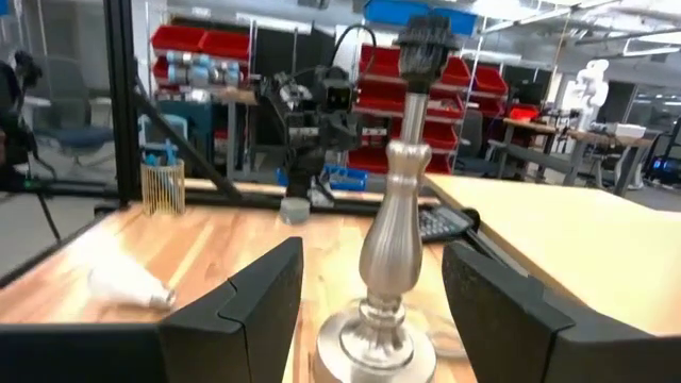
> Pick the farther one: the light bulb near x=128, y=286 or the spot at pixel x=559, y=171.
The spot at pixel x=559, y=171, it's more distant.
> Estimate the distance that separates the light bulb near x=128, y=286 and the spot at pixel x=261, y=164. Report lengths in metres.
2.798m
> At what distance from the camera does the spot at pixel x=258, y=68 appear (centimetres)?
That's 393.4cm.
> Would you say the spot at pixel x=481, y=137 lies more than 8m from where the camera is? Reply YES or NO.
NO.
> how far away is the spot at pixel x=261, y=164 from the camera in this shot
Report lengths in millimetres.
That's 3148mm.
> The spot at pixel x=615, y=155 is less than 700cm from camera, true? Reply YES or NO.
YES.
